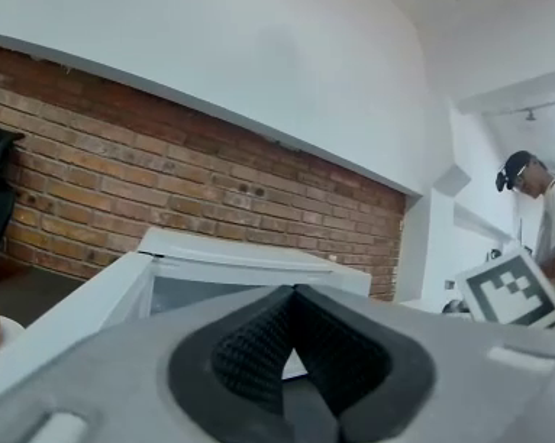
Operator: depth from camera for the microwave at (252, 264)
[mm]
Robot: Close to 371 millimeters.
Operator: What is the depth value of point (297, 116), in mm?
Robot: Point (297, 116) sits about 802 millimeters away.
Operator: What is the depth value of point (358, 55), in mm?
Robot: Around 952 millimeters.
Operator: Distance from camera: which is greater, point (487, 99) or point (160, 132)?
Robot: Point (487, 99) sits farther back.
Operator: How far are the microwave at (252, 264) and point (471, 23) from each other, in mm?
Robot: approx 2383 millimeters
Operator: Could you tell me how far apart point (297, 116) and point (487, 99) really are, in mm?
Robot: approx 1534 millimeters
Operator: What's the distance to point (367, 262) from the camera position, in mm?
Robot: Maybe 1226 millimeters.
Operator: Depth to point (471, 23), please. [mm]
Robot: 930 millimeters.
